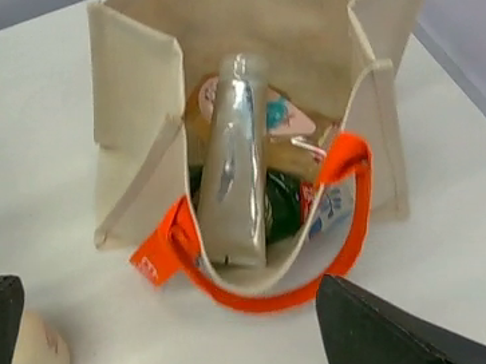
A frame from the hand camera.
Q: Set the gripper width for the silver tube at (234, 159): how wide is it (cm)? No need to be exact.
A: 5
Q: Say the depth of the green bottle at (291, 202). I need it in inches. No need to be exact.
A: 20
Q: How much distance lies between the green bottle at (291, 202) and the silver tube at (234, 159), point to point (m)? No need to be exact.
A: 0.07
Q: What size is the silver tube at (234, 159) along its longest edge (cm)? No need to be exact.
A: 21
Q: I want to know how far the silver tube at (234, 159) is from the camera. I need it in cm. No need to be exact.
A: 48
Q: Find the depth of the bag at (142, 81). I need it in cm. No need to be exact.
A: 44
